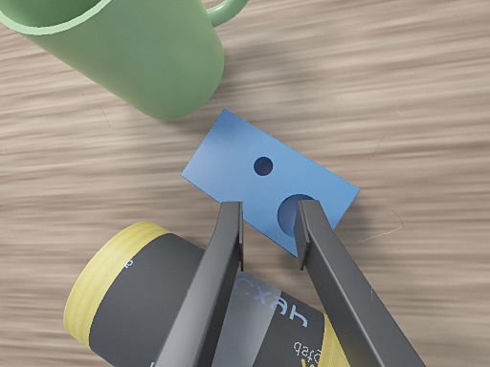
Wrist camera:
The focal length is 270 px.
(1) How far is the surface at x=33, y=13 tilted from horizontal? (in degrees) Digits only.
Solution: 90
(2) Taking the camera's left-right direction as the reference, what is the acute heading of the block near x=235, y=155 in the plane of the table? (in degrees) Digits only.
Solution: 34
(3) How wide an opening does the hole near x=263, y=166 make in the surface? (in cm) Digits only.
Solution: 1
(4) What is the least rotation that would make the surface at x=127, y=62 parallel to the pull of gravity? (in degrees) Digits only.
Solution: 0
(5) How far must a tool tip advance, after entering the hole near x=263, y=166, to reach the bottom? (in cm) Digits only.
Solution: 2
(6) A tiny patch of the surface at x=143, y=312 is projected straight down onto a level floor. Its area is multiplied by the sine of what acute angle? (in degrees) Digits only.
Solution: 73
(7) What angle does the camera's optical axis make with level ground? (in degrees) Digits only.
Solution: 76
